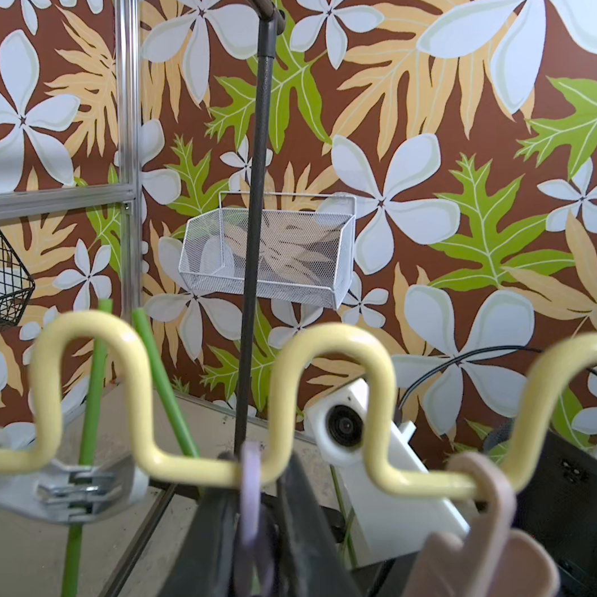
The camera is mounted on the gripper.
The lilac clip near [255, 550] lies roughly 2.2 centimeters from the fingertips.
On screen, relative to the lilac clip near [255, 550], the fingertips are higher.
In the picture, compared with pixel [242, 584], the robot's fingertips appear higher.
